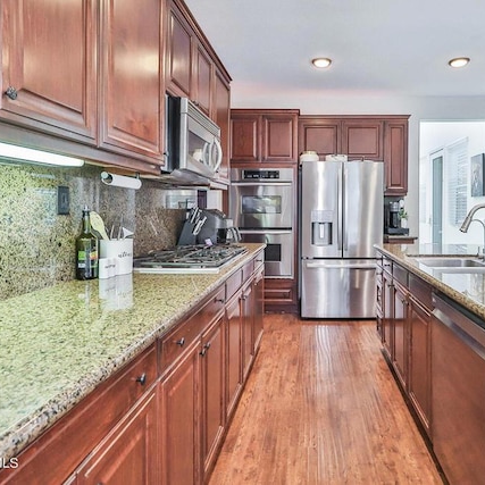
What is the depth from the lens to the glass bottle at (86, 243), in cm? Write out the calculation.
Edge pixels: (87, 208), (86, 280)
Actual size across the line of sight ≈ 29.9 cm
Apparent size = √((87 - 86)² + (280 - 208)²) = 72 px
Focal length ≈ 410 px
Depth = focal length · actual size / apparent size = 410 · 29.9 / 72 = 170.3 cm
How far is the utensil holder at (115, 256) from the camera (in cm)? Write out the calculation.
Edge pixels: (115, 238), (115, 276)
Actual size across the line of sight ≈ 16.3 cm
Apparent size = 276 - 238 = 38 px
Depth = focal length · actual size / apparent size = 410 · 16.3 / 38 = 175.9 cm
